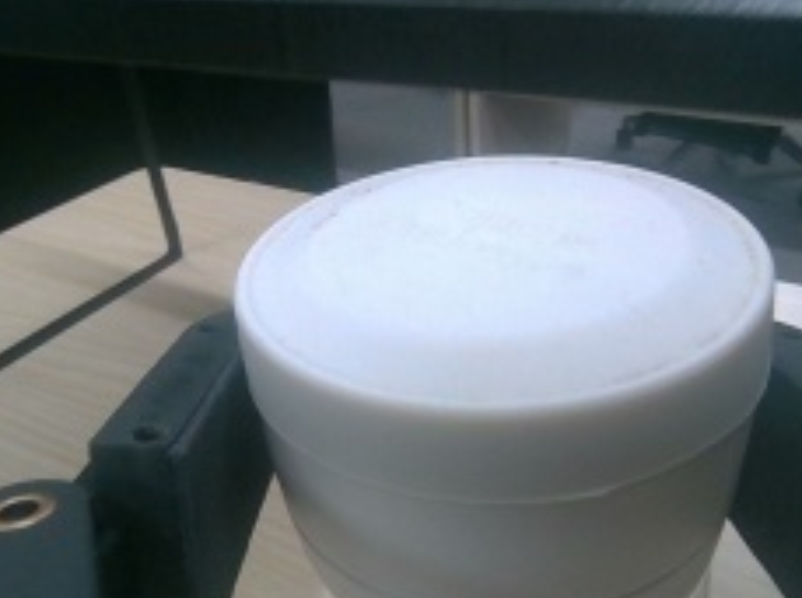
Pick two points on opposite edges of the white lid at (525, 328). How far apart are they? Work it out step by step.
Actual size: about 4.6 cm
Edge pixels: (239, 328), (768, 328)
Size in the image = 768 - 239 = 529 px
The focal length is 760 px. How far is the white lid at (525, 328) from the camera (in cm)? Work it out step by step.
Depth = focal length * actual size / size in the image = 760 * 4.6 / 529 = 6.6 cm
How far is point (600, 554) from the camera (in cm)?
6.4
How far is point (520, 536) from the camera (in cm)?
6.1
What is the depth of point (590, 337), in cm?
6.1
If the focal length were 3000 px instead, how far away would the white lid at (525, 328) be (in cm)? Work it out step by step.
Depth = focal length * actual size / size in the image = 3000 * 4.6 / 529 = 26.1 cm
